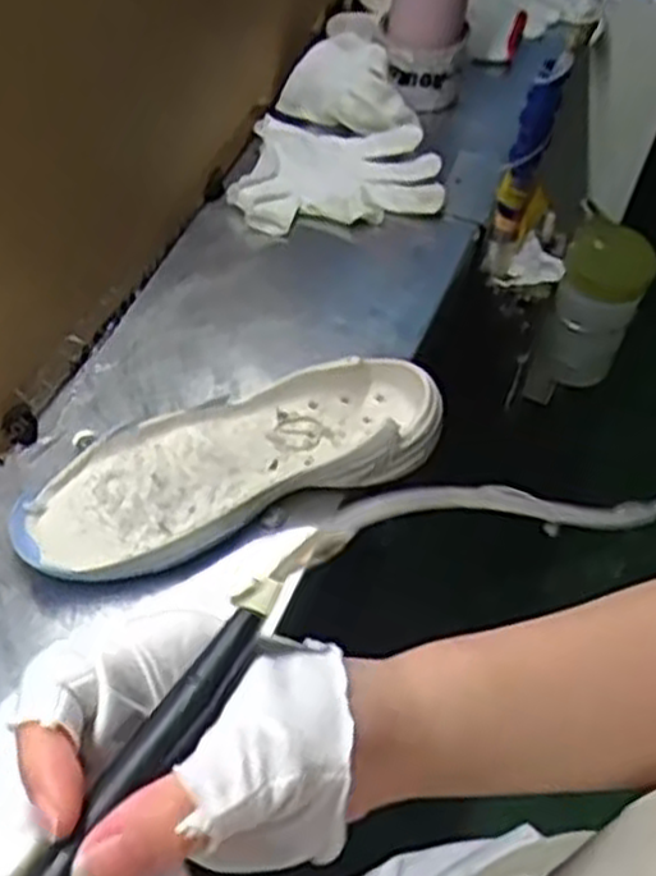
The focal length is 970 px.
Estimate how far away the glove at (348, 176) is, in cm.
81.5
